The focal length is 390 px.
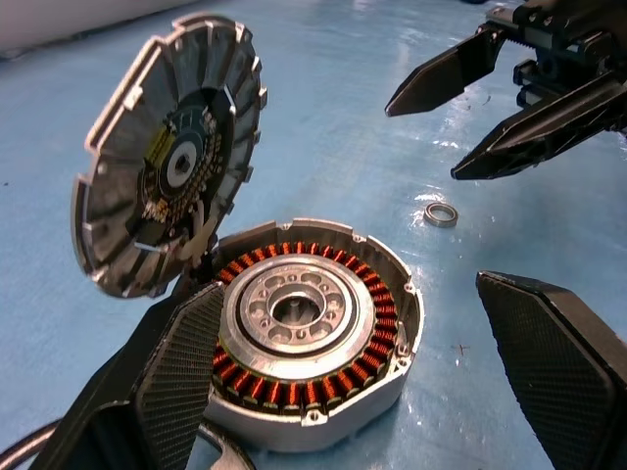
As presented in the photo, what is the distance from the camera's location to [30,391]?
0.144 meters

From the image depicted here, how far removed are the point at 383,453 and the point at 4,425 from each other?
0.135 metres

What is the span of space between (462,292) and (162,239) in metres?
0.145

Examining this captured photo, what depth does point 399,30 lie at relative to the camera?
0.589 m

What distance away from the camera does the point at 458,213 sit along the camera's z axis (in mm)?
246

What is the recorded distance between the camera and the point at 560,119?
0.163 m

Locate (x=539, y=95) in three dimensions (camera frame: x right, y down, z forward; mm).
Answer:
(120, -78, 205)

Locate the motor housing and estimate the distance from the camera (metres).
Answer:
(309,328), 0.141 metres

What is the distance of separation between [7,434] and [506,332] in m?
0.165

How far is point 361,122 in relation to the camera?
0.340 m

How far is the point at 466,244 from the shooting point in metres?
0.223

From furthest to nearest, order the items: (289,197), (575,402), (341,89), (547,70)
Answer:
(341,89), (289,197), (547,70), (575,402)

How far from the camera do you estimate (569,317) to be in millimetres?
71

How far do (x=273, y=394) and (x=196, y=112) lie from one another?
0.093 meters

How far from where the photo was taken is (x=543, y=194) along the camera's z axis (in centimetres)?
26.5

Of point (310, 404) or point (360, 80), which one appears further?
point (360, 80)

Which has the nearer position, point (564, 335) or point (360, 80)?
point (564, 335)

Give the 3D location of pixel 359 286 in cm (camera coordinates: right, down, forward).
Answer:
(1.8, 1.9, 15.7)
